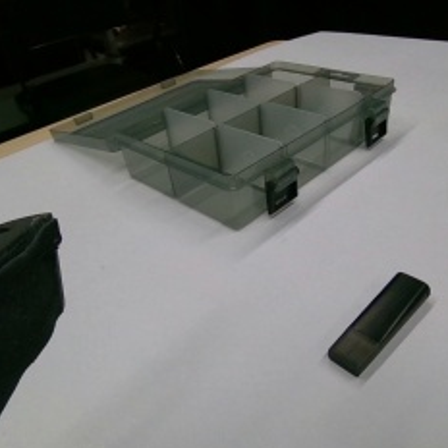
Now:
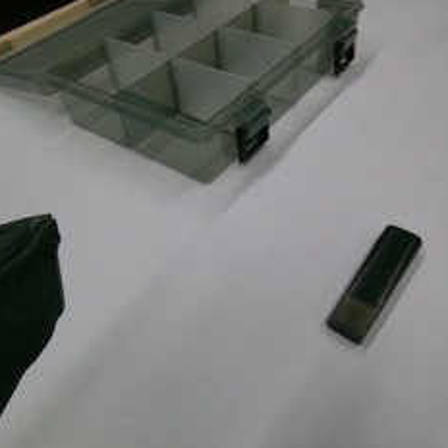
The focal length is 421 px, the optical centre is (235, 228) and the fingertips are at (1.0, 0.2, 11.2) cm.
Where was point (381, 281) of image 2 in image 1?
[385, 320]
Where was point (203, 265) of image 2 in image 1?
[222, 298]
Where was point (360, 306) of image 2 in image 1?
[361, 340]
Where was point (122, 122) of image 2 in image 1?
[170, 175]
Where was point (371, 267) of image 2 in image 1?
[377, 307]
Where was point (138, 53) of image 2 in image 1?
[190, 120]
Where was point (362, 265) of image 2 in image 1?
[368, 305]
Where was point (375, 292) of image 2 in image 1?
[378, 329]
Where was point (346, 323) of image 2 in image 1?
[346, 354]
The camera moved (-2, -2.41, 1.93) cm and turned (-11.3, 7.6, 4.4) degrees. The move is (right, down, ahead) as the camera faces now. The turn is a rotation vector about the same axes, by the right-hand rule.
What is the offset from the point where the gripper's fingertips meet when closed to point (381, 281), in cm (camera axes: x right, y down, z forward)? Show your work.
Same point in image 1: (385, 320)
Lens distortion: small
Without the rotation = (385, 320) rotated by (11.3, -7.6, -4.4) degrees = (325, 225)
Parallax in x = 325 - 381 = -56 px
Pixels from centre = 325 - 235 = 90 px
Depth = (focal length * move right - pixels from centre * move ahead) / parallax = (421 * (-2) - 90 * 1.93) / (-56) = (-842 - 173.7) / (-56) = -1015.7 / (-56) = 18.1 cm
Right of the camera = (x - centre x) * depth / focal length = (381 - 235) * 18.1 / 421 = 6.3 cm
Down from the camera = (y - centre y) * depth / focal length = (281 - 228) * 18.1 / 421 = 2.3 cm
From the fingertips = (right, down, depth) - fingertips = (6.3, 2.3, 18.1) - (1.0, 0.2, 11.2) = (5.3, 2.1, 6.9) cm
Between the fingers? no
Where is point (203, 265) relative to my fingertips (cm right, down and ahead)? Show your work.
Same point in image 1: (222, 298)
Lens distortion: small
Without the rotation = (222, 298) rotated by (11.3, -7.6, -4.4) degrees = (168, 218)
Parallax in y = 218 - 265 = -47 px
Pixels from centre = 218 - 228 = -10 px
Depth = (focal length * move down - pixels from centre * move ahead) / parallax = (421 * (-2.41) - (-10) * 1.93) / (-47) = (-1014.61 - (-19.3)) / (-47) = -995.31 / (-47) = 21.2 cm
Right of the camera = (x - centre x) * depth / focal length = (203 - 235) * 21.2 / 421 = -1.6 cm
Down from the camera = (y - centre y) * depth / focal length = (265 - 228) * 21.2 / 421 = 1.9 cm
From the fingertips = (right, down, depth) - fingertips = (-1.6, 1.9, 21.2) - (1.0, 0.2, 11.2) = (-2.6, 1.7, 10.0) cm
Between the fingers? no
